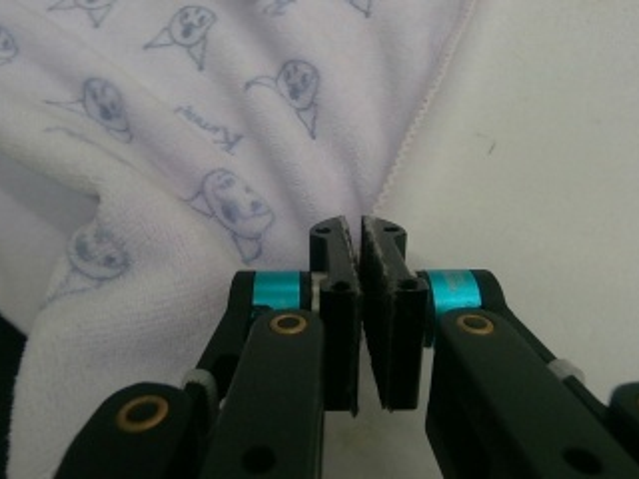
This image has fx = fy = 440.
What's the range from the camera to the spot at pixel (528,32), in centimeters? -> Approx. 14.8 centimeters.
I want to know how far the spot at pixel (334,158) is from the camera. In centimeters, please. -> Approx. 12.3 centimeters.
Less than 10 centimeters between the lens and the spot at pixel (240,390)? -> Yep.
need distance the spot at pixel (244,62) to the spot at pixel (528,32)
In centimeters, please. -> Approx. 9.6 centimeters.
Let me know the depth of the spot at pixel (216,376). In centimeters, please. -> Approx. 6.6 centimeters.
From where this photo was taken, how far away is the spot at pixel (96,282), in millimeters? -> Approx. 109 millimeters.
